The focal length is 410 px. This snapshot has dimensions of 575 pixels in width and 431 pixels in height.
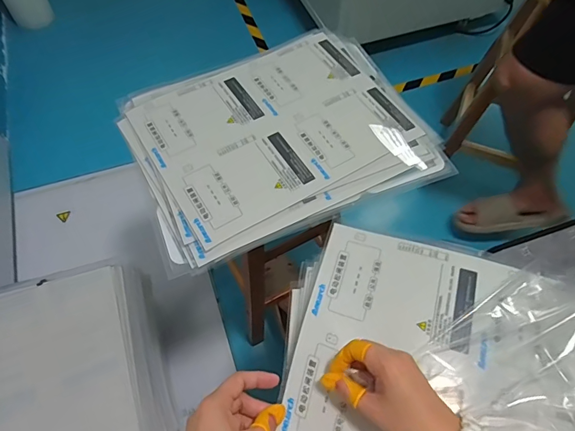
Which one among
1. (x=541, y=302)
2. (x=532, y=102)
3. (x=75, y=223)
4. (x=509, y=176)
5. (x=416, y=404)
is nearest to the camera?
(x=416, y=404)

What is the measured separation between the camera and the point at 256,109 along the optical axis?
640mm

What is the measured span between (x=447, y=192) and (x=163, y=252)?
3.049ft

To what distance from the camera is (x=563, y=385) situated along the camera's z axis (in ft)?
1.389

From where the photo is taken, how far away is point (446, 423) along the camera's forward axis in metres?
0.360

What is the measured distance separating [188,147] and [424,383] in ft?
1.421

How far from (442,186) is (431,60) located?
865mm

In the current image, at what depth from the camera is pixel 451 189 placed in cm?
120.4

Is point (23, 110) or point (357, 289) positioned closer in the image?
point (357, 289)

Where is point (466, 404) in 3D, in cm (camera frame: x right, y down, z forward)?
(18.2, 19.3, 41.8)

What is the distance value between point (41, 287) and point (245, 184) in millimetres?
587

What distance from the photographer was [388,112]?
2.106ft

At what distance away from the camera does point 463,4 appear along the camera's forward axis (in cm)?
164.9

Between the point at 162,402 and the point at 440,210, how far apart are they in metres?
0.897

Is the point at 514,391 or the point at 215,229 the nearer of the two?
the point at 514,391

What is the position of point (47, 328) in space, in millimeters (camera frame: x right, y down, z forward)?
(-537, 254, 920)

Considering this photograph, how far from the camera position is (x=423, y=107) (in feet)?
5.291

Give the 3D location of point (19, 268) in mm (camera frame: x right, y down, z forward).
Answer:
(-776, 155, 1192)

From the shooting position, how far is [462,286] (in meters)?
0.485

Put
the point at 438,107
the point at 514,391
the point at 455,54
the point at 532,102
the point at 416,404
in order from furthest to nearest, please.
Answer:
the point at 455,54
the point at 438,107
the point at 532,102
the point at 514,391
the point at 416,404

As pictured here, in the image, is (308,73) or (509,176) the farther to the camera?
(509,176)

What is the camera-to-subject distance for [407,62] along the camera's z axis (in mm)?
1808

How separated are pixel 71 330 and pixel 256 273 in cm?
46.7
